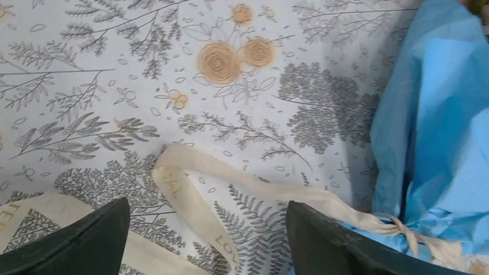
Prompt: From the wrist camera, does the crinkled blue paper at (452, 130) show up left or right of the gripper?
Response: right

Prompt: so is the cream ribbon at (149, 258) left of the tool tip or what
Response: yes

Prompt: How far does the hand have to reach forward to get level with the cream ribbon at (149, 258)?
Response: 0.030 meters

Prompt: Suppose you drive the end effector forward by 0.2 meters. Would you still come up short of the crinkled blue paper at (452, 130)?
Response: no

